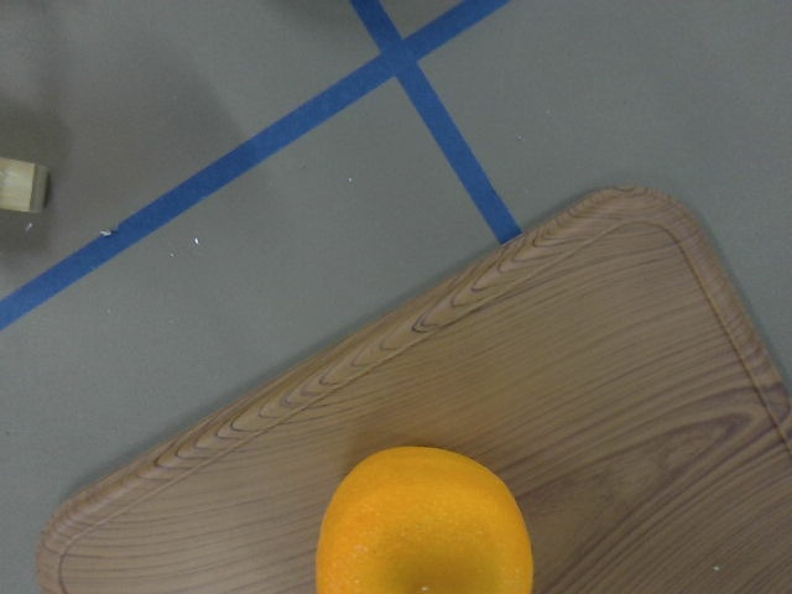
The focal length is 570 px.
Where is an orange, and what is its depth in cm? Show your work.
Pixel: (426, 525)
Edges: (322, 519), (524, 519)
Size in pixels = 524 - 322 = 202 px
Real size ≈ 6.8 cm
Depth = focal length · real size / size in pixels = 570 · 6.8 / 202 = 19.2 cm
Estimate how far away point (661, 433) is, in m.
0.225
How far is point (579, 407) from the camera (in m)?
0.224
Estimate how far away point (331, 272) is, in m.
0.232
